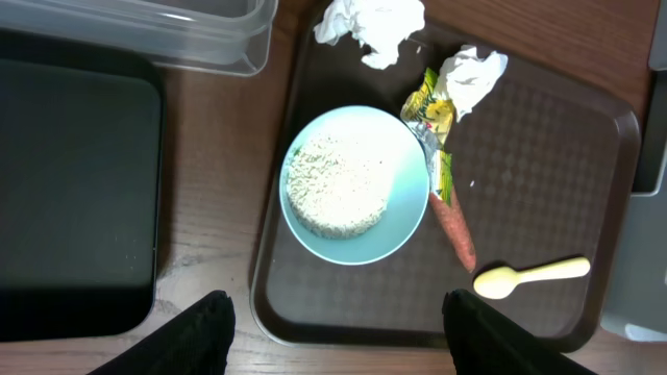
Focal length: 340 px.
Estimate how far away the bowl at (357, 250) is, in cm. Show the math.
Physical size ~ 12.0 cm
Edge pixels: (354, 106), (354, 265)
Apparent size = 265 - 106 = 159 px
Distance from the camera = focal length * physical size / apparent size = 340 * 12.0 / 159 = 25.7 cm
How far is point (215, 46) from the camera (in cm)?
20.7
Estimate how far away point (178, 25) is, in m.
0.172
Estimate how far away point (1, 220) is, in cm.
23.0
